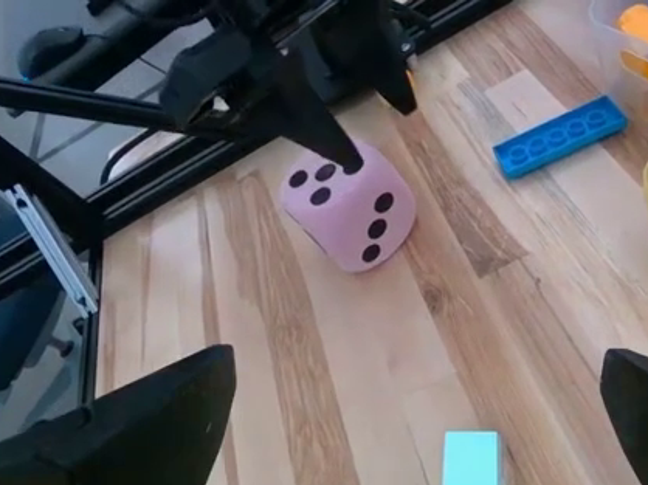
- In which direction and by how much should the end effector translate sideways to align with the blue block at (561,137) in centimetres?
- right by 13.4 cm
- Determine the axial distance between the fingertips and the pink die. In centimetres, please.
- about 26.4 cm
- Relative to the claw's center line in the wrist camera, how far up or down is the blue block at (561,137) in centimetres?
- up by 2.3 cm
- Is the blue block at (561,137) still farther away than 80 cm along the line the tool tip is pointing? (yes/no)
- no
